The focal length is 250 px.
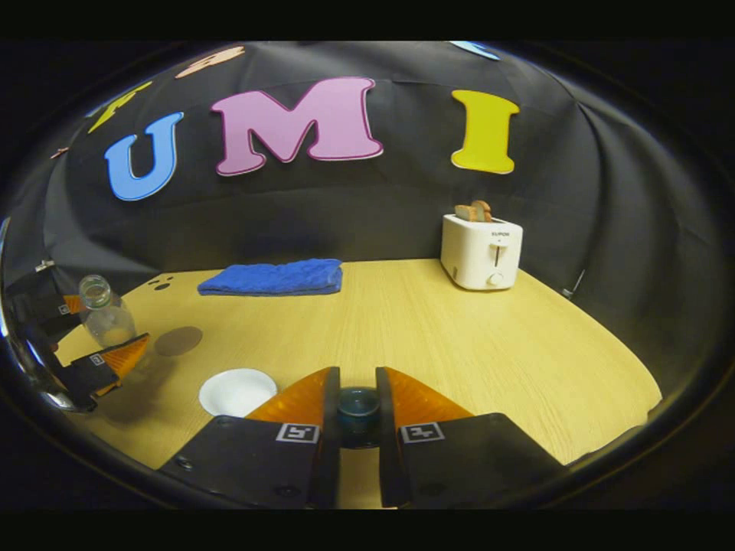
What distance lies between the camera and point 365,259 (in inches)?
27.30

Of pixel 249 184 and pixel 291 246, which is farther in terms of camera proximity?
pixel 291 246

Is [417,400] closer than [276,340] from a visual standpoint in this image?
Yes

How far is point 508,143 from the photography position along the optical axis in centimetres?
49.9

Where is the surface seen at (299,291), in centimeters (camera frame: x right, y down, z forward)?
(-15.0, 3.9, 52.9)

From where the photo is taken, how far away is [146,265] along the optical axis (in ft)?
1.98

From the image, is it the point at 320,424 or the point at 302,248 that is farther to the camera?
the point at 302,248

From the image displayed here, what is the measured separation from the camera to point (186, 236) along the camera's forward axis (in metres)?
0.58

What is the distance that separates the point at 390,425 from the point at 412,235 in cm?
62.1

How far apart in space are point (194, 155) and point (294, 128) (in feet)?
0.92

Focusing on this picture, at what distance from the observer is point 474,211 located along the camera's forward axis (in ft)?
1.68

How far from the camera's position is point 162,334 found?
349mm

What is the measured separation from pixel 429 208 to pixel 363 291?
1.012 feet

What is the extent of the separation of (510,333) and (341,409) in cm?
36.0

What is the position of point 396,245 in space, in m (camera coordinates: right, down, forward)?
(0.082, -0.095, 0.673)

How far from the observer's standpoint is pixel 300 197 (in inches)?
22.53

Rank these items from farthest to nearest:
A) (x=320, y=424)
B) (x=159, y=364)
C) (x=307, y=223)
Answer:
1. (x=307, y=223)
2. (x=159, y=364)
3. (x=320, y=424)

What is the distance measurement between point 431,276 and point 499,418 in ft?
1.77

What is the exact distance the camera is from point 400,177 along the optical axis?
56.1 centimetres

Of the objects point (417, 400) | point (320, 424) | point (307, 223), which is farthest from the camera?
point (307, 223)

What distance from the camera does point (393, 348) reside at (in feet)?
1.13

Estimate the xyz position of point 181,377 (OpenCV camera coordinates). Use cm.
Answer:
(-27.0, 16.9, 25.4)

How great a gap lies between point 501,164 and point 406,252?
0.40 metres
